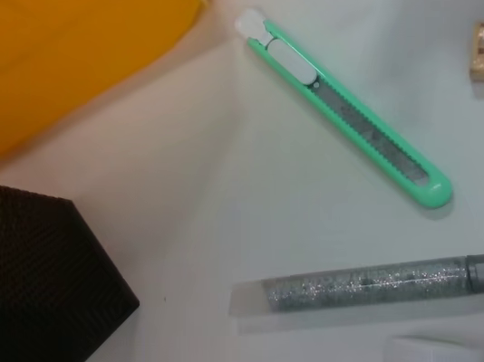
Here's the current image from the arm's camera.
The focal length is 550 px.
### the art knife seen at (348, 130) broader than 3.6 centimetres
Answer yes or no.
No

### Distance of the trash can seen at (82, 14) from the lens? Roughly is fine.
23 centimetres

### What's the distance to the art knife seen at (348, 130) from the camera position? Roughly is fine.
24 centimetres

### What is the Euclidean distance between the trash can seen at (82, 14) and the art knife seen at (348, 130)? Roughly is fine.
12 centimetres

